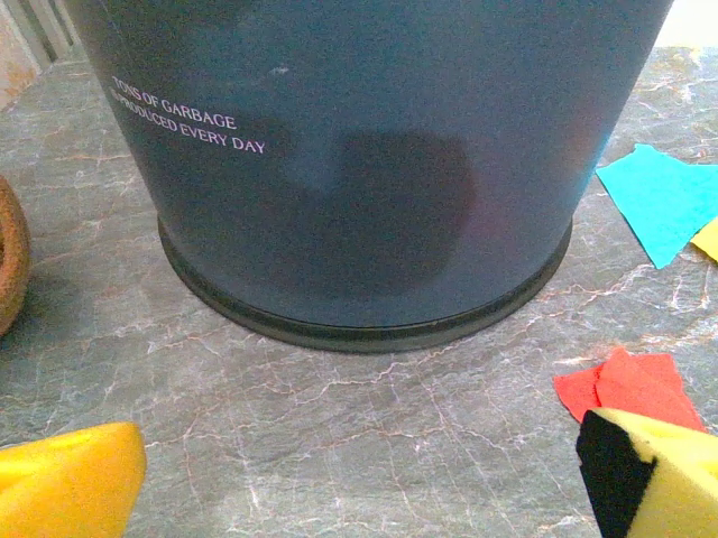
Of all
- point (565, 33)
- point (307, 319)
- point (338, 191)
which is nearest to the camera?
point (565, 33)

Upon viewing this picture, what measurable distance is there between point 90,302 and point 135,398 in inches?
2.40

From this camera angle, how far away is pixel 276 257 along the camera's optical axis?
0.156 m

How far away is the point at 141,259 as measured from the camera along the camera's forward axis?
22.5cm

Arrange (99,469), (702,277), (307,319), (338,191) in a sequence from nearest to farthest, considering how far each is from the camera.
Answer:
1. (99,469)
2. (338,191)
3. (307,319)
4. (702,277)

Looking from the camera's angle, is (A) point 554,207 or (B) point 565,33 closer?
(B) point 565,33

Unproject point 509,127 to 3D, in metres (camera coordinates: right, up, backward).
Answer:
(0.042, 0.039, -0.118)

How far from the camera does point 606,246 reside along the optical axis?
0.226 m

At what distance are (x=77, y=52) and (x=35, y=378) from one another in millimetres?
344

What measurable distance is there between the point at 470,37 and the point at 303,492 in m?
0.147

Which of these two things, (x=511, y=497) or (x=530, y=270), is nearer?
(x=511, y=497)

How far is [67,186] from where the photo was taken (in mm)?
266

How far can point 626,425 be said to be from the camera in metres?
0.078

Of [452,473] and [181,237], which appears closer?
[452,473]

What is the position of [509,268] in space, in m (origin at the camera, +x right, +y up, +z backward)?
(0.061, 0.001, -0.173)

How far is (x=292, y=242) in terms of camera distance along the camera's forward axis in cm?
14.8

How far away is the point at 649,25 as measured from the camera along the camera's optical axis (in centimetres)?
12.2

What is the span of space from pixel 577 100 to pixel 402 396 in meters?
0.119

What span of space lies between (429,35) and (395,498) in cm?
14.1

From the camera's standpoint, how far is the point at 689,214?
0.778ft

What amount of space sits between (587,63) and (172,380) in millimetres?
181

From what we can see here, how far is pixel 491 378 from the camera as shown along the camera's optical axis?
0.588 ft

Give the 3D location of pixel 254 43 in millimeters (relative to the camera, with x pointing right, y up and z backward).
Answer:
(-23, 52, -100)
